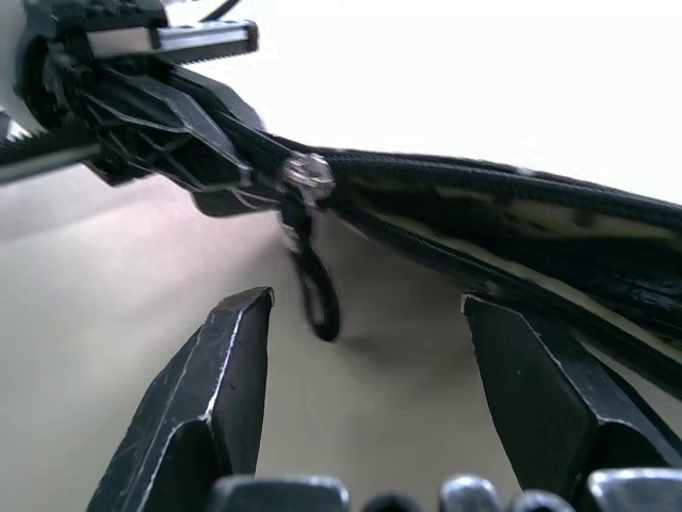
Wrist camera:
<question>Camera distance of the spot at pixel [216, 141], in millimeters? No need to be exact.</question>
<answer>118 millimeters</answer>
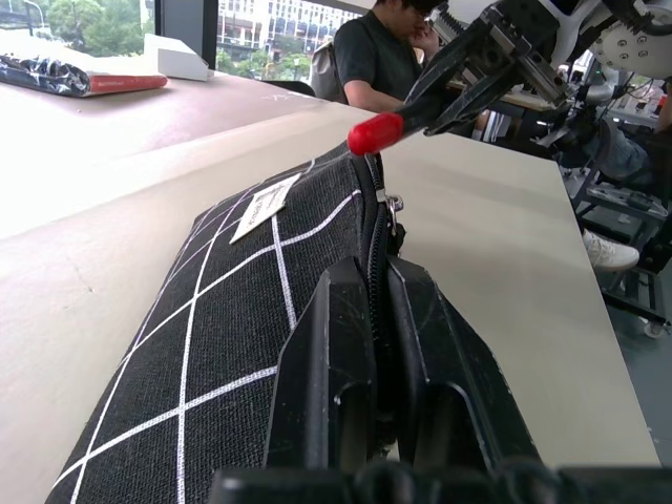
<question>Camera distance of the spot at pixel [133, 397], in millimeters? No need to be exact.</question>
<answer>128 millimeters</answer>
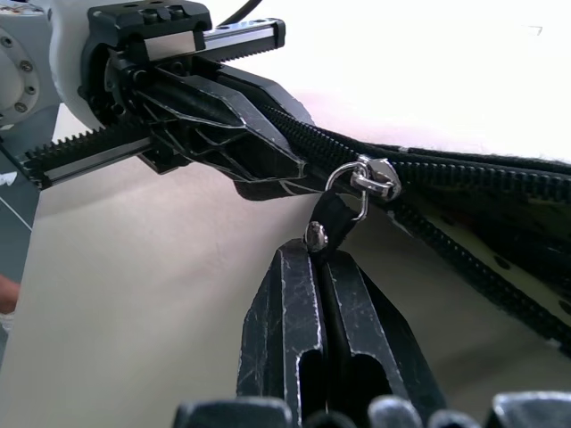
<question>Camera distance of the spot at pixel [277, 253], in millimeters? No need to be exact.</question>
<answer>80 millimeters</answer>
